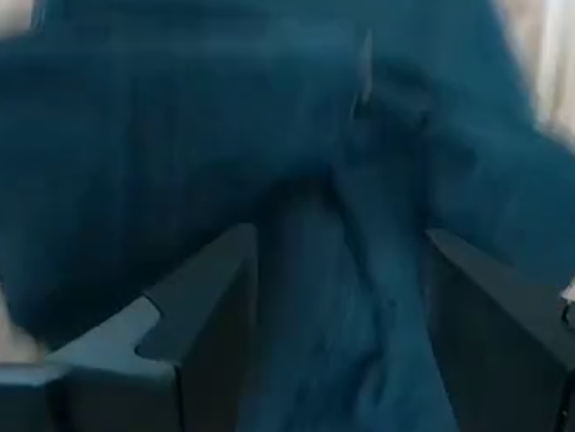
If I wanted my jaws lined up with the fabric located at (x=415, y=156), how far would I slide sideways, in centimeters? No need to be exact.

Right: 3 centimeters.

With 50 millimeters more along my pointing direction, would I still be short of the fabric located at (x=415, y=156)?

Yes.

